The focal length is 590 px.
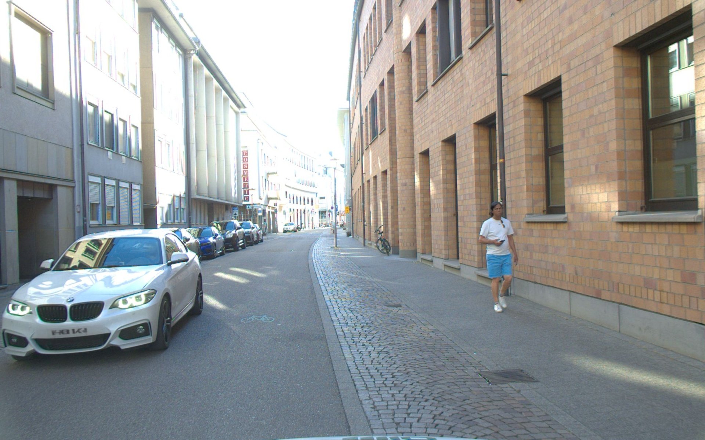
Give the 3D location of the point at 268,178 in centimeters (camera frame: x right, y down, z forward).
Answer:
(-1194, -477, 7846)

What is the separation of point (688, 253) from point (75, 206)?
1779 centimetres

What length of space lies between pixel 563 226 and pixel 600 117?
73.1 inches

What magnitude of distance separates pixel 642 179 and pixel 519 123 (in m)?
3.49

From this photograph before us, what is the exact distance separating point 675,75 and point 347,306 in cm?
625

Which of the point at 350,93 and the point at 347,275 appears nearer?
the point at 347,275

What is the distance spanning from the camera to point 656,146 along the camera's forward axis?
7470 millimetres

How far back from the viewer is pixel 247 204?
185 feet

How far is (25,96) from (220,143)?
1233 inches

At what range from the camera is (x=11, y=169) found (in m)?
15.1

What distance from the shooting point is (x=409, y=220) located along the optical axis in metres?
22.0

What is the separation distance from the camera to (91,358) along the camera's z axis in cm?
678

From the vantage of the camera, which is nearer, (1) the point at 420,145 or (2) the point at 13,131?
(2) the point at 13,131

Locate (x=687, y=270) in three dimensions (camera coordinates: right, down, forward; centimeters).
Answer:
(351, 55, 631)

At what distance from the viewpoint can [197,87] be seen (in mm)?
39793

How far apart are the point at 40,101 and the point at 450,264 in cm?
1231

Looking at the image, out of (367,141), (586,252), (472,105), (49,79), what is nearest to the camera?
(586,252)

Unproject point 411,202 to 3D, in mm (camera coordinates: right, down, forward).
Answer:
(1975, -503, 21942)

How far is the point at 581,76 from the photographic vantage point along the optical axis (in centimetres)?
846

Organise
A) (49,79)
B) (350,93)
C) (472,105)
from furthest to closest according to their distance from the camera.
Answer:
1. (350,93)
2. (49,79)
3. (472,105)

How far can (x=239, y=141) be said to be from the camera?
5711 centimetres

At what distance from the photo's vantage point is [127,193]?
2422 centimetres

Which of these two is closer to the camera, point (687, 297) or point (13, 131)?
point (687, 297)
